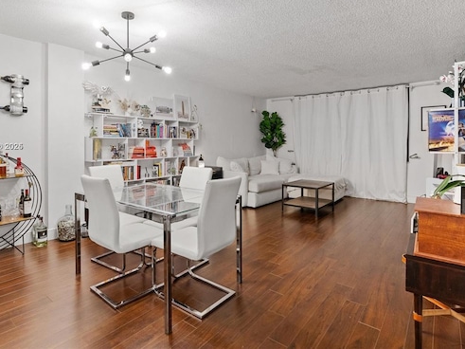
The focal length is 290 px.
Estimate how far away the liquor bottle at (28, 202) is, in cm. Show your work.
Edges: (27, 188), (27, 217)
Real span ≈ 33.6 cm
Apparent span = 217 − 188 = 29 px
Depth = focal length × real span / apparent span = 290 × 33.6 / 29 = 336.0 cm
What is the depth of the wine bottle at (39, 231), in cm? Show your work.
Edges: (39, 215), (40, 247)
Real span ≈ 39.1 cm
Apparent span = √((40 − 39)² + (247 − 215)²) = 32 px
Depth = focal length × real span / apparent span = 290 × 39.1 / 32 = 354.3 cm
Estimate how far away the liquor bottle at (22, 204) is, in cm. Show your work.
Edges: (22, 188), (20, 215)
Real span ≈ 31.6 cm
Apparent span = √((22 − 20)² + (215 − 188)²) = 27 px
Depth = focal length × real span / apparent span = 290 × 31.6 / 27 = 339.4 cm
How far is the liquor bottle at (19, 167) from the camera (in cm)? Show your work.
Edges: (17, 157), (19, 176)
Real span ≈ 22.7 cm
Apparent span = √((19 − 17)² + (176 − 157)²) = 19 px
Depth = focal length × real span / apparent span = 290 × 22.7 / 19 = 346.5 cm
